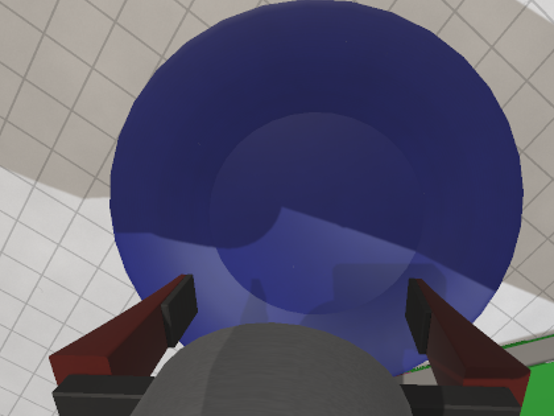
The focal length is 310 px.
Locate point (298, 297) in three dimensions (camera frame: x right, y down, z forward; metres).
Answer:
(0.015, 0.054, 0.186)

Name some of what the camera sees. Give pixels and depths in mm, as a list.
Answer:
- plate (318, 176): 162 mm

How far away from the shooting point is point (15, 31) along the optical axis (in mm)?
165

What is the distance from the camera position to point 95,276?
203 millimetres

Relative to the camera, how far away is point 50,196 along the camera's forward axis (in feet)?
0.624

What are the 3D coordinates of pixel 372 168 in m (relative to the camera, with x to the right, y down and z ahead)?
(0.052, -0.021, 0.157)

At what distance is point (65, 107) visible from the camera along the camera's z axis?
17.4 cm

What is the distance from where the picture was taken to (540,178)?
0.150 meters

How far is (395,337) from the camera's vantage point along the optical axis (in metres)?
0.176

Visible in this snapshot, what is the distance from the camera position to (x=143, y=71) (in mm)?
163

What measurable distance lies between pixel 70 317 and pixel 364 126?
0.703 feet

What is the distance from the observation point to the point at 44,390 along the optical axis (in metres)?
0.237

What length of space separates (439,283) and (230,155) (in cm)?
13.5
